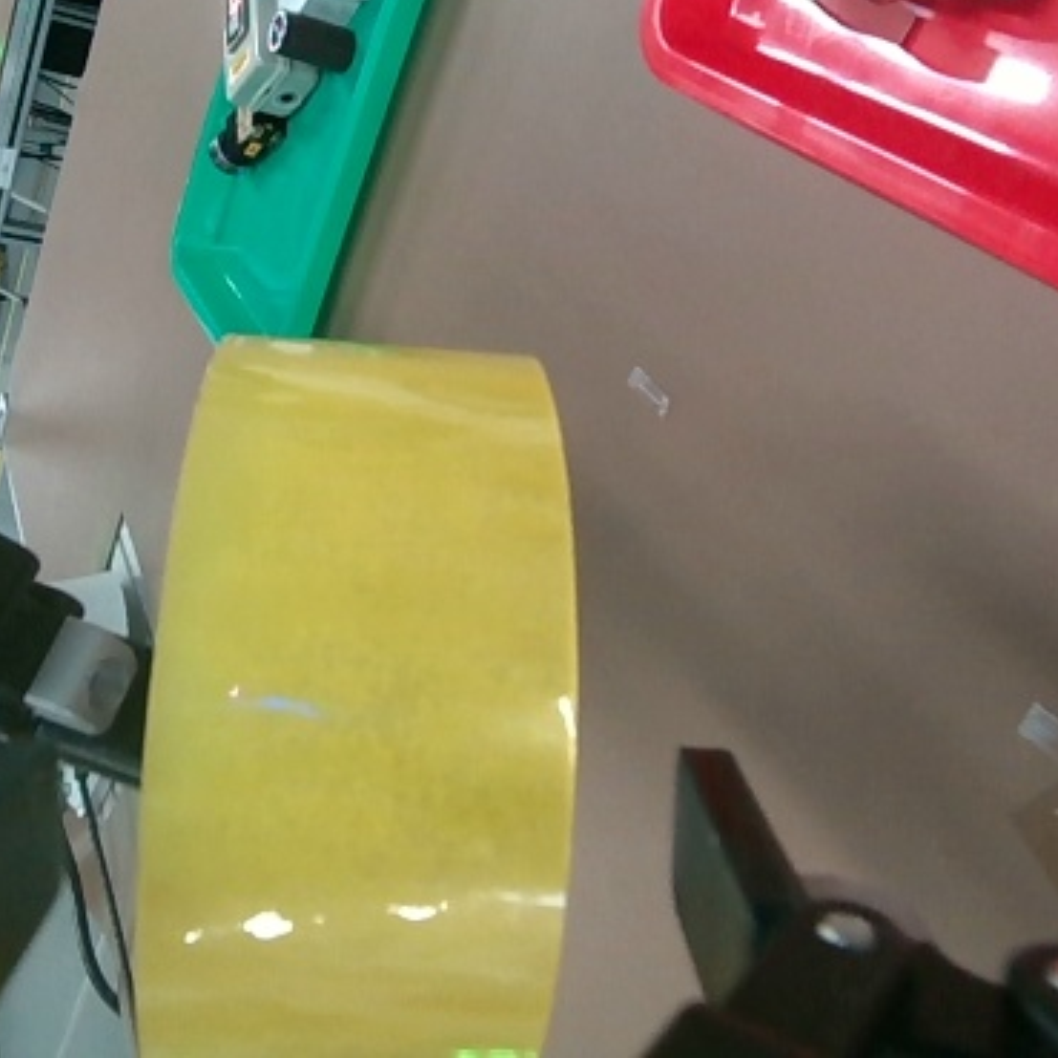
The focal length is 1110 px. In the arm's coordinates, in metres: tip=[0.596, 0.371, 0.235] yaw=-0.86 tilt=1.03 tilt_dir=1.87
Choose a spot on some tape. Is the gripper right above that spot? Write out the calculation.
Tape: pixel (359, 686)
Going straight down, the gripper lands at: (378, 778)
Offset right in the picture ≈ 0.009 m
Offset up in the picture ≈ 0.013 m
Picture right, in the arm's axes = (cos(yaw), sin(yaw)) = (cos(-0.86), sin(-0.86)) = (0.652, -0.758)
Picture up, in the arm's axes = (-sin(yaw), cos(yaw)) = (0.758, 0.652)
Move = offset right × picture right + offset up × picture up = 0.009 × (0.652, -0.758) + 0.013 × (0.758, 0.652) = (0.016, 0.002) m
New position = tip + move = (0.596, 0.371) + (0.016, 0.002) = (0.612, 0.373) m
Distance to move = √(0.016² + 0.002²) = 0.016 m
Lined up (within 0.02 m)? 0.016 < 0.02, so yes
